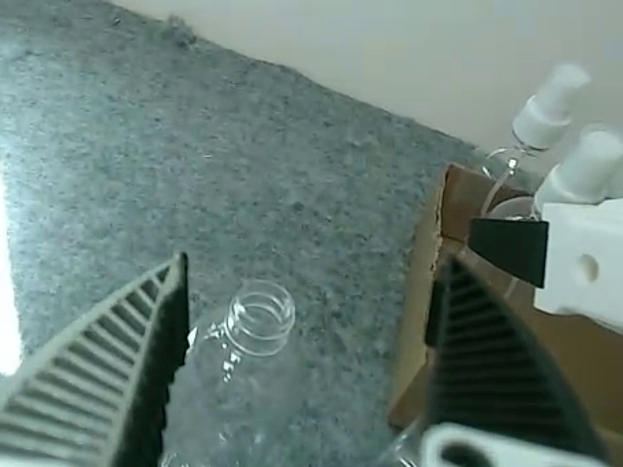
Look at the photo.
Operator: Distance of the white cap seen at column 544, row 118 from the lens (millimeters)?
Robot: It's roughly 300 millimeters from the lens.
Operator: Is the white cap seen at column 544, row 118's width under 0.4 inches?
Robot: no
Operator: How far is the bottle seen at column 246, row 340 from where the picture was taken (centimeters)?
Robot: I'd estimate 19.6 centimeters.
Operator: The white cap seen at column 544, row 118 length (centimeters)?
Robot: Somewhere around 4.3 centimeters.
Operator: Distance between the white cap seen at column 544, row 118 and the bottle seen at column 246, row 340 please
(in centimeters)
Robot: approx 19.4 centimeters
